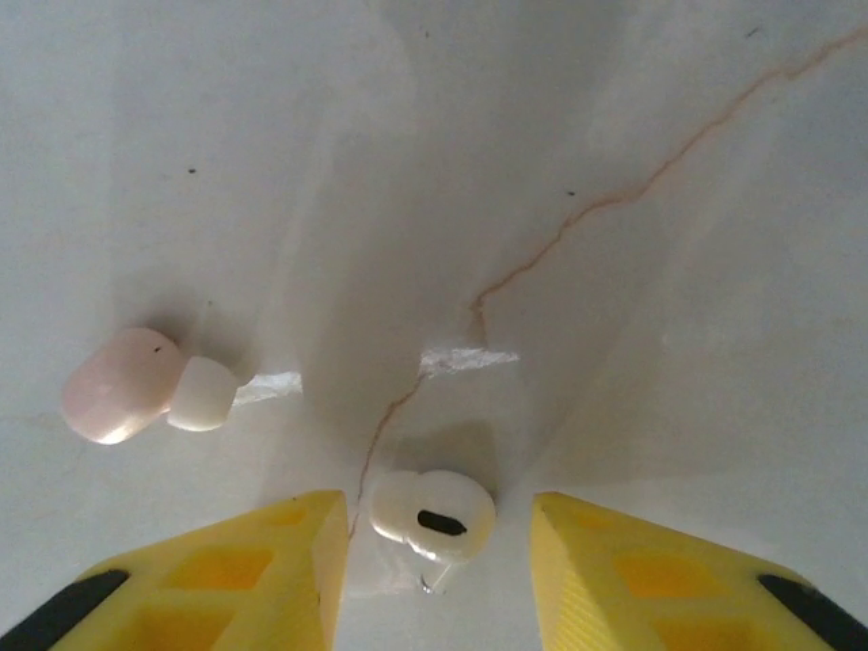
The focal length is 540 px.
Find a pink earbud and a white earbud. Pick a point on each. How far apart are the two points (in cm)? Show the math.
Pink earbud: at (117, 388), depth ≈ 8.1 cm
White earbud: at (434, 516), depth ≈ 8.7 cm
Difference in the image plane ≈ 5.3 cm
Depth difference = 8.7 - 8.1 = 0.6 cm
Distance = sqrt(difference in the image plane^2 + depth difference^2) = sqrt(5.3^2 + 0.6^2) = 5.3 cm
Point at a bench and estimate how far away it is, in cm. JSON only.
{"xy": [638, 311], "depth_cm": 7.7}
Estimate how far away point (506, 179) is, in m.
0.069
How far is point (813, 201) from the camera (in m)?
0.067
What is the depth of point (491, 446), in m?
0.093
